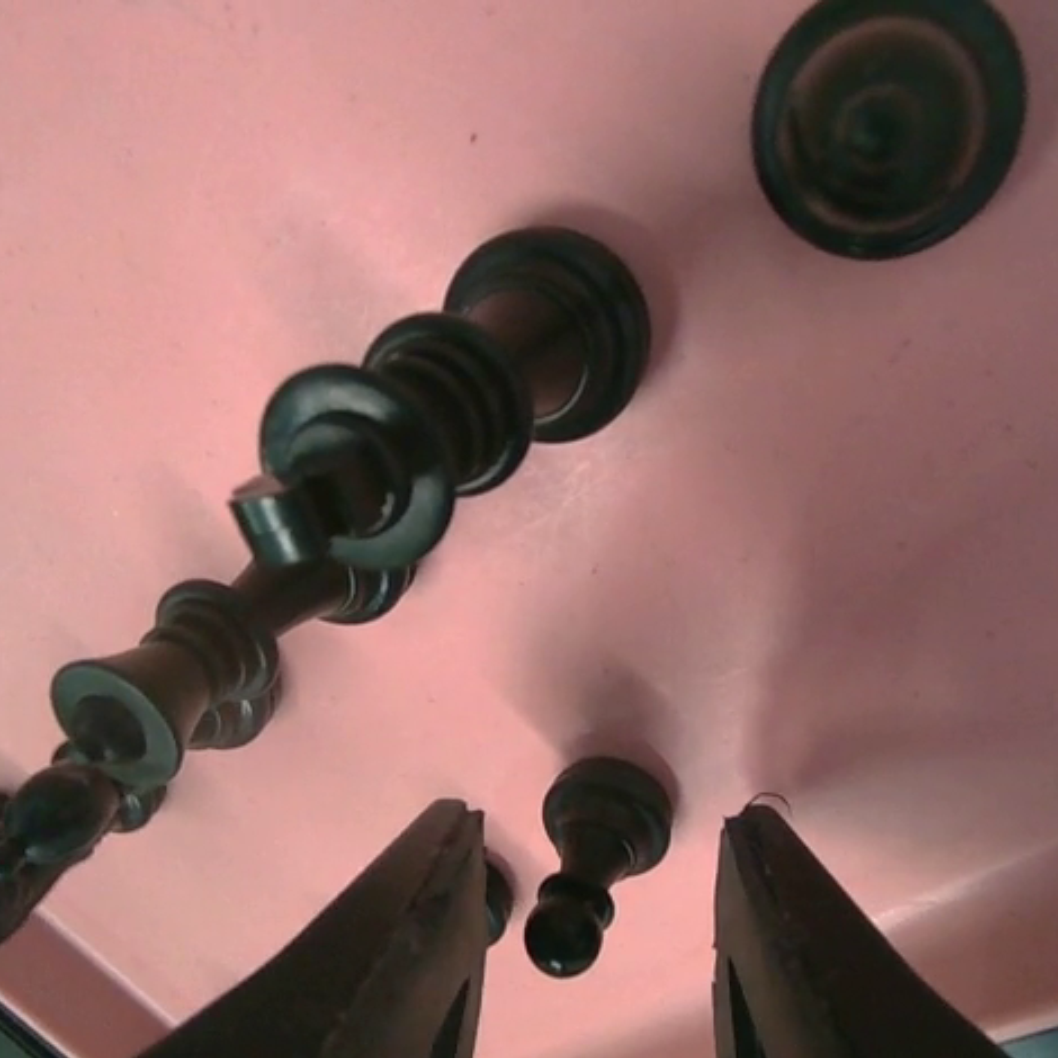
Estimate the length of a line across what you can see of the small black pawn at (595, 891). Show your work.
Actual span ≈ 2.3 cm
Edge pixels: (584, 972), (615, 760)
Apparent span = sqrt((615 - 584)^2 + (972 - 760)^2) = 214 px
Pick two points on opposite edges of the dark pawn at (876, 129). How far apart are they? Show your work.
Actual span ≈ 1.9 cm
Edge pixels: (752, 129), (1020, 129)
Apparent span = 1020 - 752 = 268 px
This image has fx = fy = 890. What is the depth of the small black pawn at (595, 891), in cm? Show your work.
Depth = focal length * actual span / apparent span = 890 * 2.3 / 214 = 9.6 cm
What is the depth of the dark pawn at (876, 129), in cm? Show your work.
Depth = focal length * actual span / apparent span = 890 * 1.9 / 268 = 6.3 cm
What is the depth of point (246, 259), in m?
0.091
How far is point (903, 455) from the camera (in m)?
0.080
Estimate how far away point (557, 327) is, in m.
0.075
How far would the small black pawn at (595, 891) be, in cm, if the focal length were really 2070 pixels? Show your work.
Depth = focal length * actual span / apparent span = 2070 * 2.3 / 214 = 22.2 cm
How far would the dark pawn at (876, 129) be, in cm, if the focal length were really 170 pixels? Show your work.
Depth = focal length * actual span / apparent span = 170 * 1.9 / 268 = 1.2 cm
